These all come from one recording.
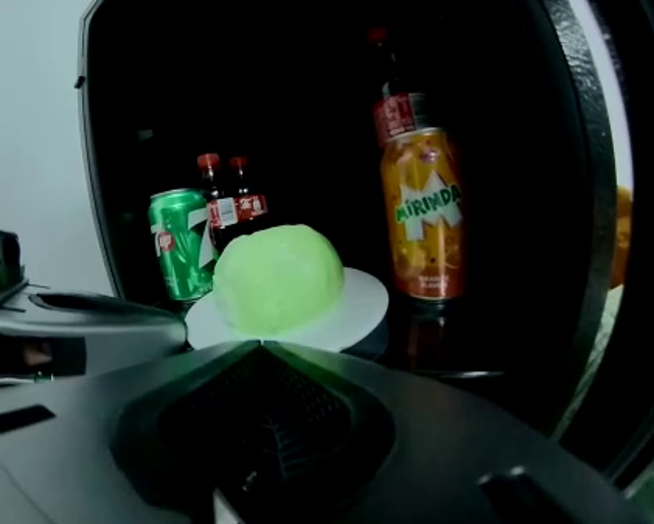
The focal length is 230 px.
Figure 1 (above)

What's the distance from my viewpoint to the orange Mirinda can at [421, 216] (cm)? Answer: 15.1 centimeters
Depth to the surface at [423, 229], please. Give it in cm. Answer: 15.4 centimeters
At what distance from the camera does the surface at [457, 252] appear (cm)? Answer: 15.3 centimeters
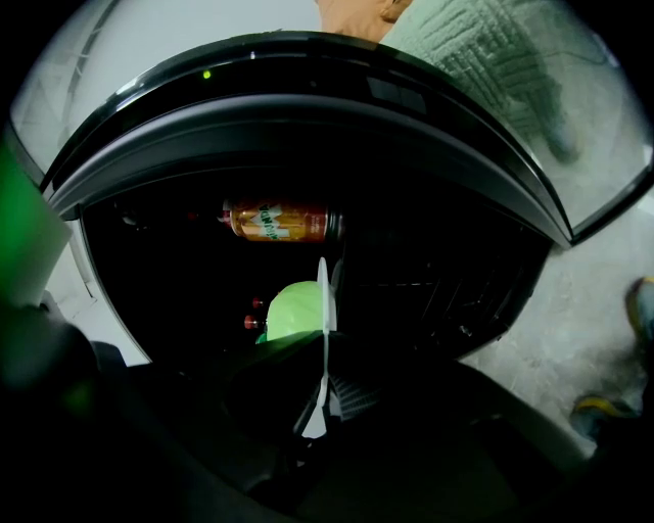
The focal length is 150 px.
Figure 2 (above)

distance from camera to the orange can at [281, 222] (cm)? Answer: 16.3 centimeters
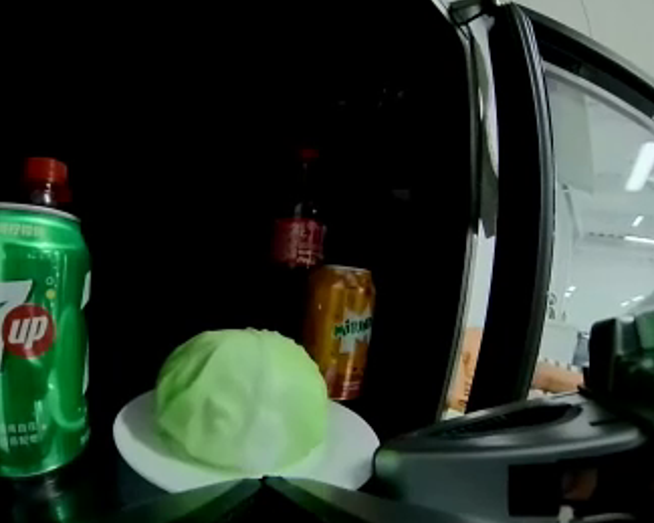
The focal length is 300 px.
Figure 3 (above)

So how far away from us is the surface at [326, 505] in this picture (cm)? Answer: 6.5 centimeters
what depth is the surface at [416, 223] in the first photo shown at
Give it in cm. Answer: 15.4 centimeters
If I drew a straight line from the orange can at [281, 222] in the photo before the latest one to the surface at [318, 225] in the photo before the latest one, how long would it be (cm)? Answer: 4.1 centimeters
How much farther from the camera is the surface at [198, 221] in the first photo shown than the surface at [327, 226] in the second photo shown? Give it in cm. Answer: 2.8 centimeters
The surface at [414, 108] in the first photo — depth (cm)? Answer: 17.5 centimeters
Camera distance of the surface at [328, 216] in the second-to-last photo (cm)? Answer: 16.9 centimeters
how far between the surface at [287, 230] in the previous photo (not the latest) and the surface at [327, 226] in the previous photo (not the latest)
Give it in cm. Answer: 4.5 centimeters
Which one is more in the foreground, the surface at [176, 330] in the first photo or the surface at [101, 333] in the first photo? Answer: the surface at [101, 333] in the first photo
